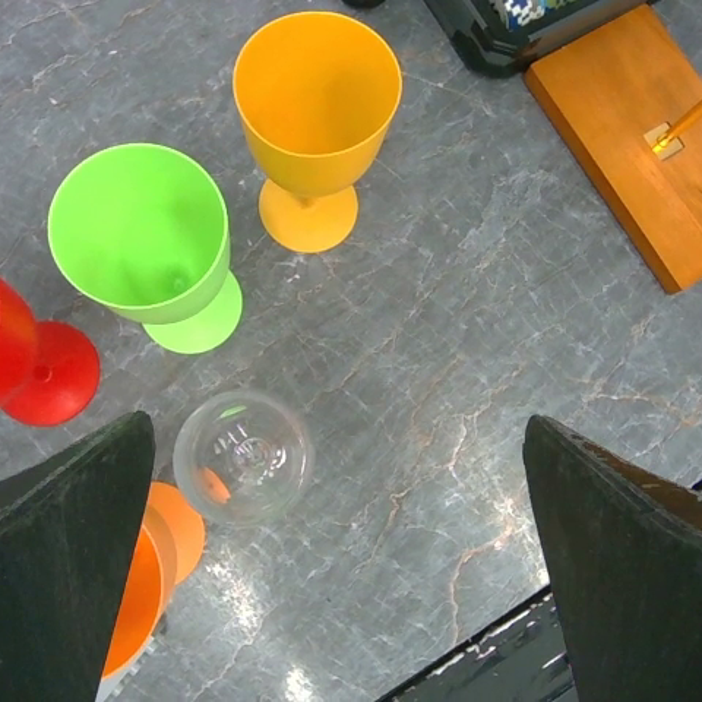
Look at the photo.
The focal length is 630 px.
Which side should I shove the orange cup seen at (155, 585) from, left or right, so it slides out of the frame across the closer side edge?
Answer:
right
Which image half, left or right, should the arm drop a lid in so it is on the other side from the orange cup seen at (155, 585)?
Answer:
right
